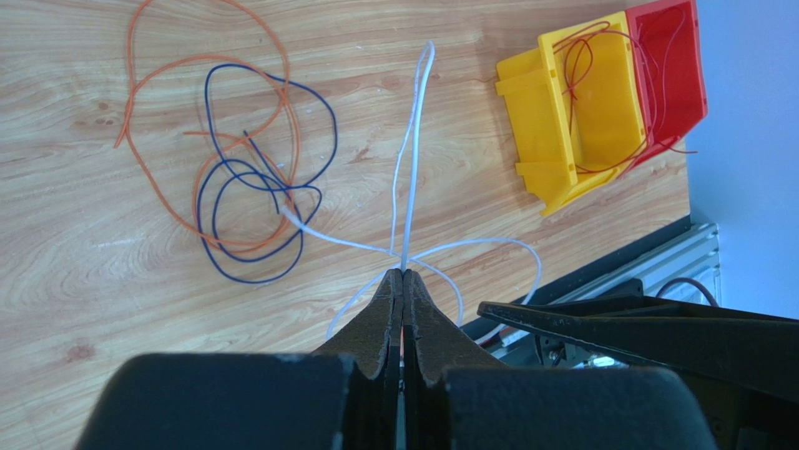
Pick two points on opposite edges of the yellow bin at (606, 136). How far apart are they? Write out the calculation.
Physical size ~ 13.0 cm
Edge pixels: (513, 131), (638, 99)
Apparent size = sqrt((638 - 513)**2 + (131 - 99)**2) = 129 px
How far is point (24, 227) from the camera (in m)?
0.270
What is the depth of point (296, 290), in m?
0.359
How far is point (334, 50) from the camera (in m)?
0.351
